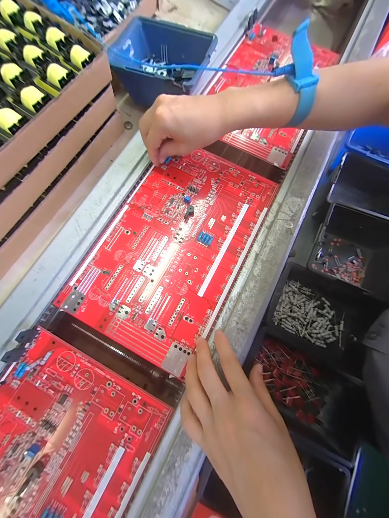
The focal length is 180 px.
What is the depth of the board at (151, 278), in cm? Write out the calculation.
Endpoints: (226, 160), (117, 342)
Real size ≈ 31.2 cm
Size in the image = √((226 − 117)² + (342 − 160)²) = 212 px
Depth = focal length × real size ÷ size in the image = 180 × 31.2 ÷ 212 = 26.5 cm
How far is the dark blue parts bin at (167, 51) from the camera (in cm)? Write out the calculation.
Endpoints: (108, 50), (214, 50)
Real size ≈ 17.9 cm
Size in the image = 214 − 108 = 106 px
Depth = focal length × real size ÷ size in the image = 180 × 17.9 ÷ 106 = 30.4 cm
